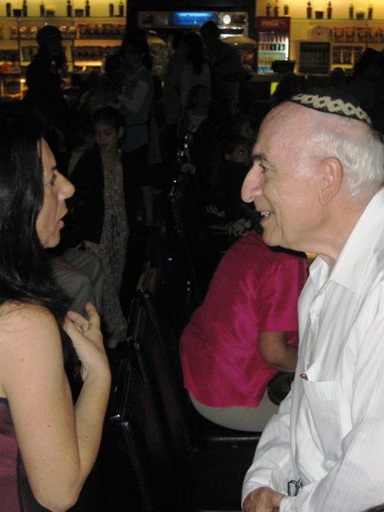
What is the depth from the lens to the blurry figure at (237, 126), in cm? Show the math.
Opposite edges: (222, 128), (255, 129)
Actual size parallel to the image plane ≈ 25.5 cm
Size in pixels = sqrt((255 - 222)^2 + (129 - 128)^2) = 33 px
Focal length ≈ 730 px
Distance from the camera = focal length * actual size / size in pixels = 730 * 25.5 / 33 = 564.1 cm
